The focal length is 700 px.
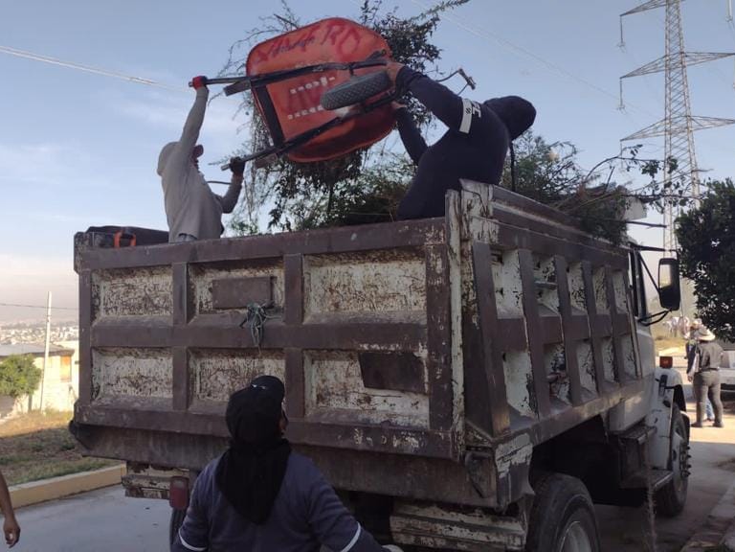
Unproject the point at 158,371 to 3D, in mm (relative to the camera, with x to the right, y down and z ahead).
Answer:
(-990, 451, 3248)

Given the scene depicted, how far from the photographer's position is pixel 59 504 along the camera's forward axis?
6.71m

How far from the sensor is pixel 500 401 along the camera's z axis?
252cm

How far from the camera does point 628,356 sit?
14.6 feet

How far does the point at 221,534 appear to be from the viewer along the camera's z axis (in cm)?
212

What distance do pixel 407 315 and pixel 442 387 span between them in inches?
11.9

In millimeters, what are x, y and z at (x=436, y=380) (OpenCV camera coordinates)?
(243, 369, 2461)

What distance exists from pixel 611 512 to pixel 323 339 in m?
4.67

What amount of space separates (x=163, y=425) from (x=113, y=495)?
4593mm

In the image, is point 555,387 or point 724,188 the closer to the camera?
point 555,387

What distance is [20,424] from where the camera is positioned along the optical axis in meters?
15.2

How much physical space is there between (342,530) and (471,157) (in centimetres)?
195

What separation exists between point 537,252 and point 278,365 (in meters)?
1.28

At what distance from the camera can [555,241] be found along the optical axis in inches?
134

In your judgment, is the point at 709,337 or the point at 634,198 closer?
the point at 634,198

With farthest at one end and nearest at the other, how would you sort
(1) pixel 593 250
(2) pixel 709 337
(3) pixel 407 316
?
(2) pixel 709 337, (1) pixel 593 250, (3) pixel 407 316

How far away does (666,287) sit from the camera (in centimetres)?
517

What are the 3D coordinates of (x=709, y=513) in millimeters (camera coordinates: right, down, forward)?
(2930, 2032, 6110)

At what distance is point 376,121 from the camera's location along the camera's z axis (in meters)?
4.25

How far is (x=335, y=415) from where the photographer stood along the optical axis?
8.94ft

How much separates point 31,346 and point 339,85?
208ft

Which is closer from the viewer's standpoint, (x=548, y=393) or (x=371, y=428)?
(x=371, y=428)

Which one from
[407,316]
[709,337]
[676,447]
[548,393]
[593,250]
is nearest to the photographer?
[407,316]
